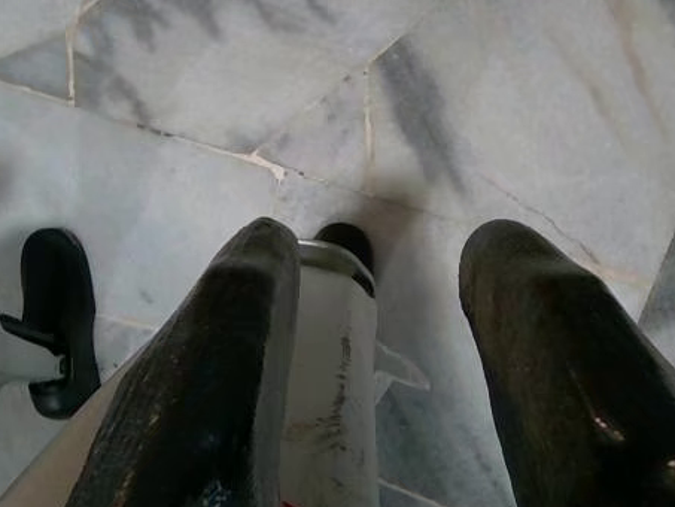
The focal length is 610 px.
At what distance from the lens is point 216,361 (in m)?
0.06

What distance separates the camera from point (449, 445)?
0.64 metres

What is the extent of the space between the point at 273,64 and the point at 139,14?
6.19 inches

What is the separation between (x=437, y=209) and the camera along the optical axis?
0.62 m

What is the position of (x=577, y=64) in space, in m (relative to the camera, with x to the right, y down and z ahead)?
(0.244, -0.192, 0.604)

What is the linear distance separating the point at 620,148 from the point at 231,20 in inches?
16.71

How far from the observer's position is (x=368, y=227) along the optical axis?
62.8 cm

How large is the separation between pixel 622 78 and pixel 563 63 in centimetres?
6.0

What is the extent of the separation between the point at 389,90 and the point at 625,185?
0.26m

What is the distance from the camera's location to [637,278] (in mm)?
621

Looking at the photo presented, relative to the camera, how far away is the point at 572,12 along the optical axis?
59.9cm

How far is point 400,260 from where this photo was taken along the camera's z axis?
629mm

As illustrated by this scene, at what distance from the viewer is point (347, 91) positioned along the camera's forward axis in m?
0.62

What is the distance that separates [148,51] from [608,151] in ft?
1.62

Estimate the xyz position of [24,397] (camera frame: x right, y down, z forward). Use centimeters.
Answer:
(-33.9, 15.5, 65.8)

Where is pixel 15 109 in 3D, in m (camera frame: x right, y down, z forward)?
(-0.351, -0.157, 0.640)

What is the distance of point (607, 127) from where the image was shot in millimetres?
609

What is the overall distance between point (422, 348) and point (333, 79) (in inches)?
11.55
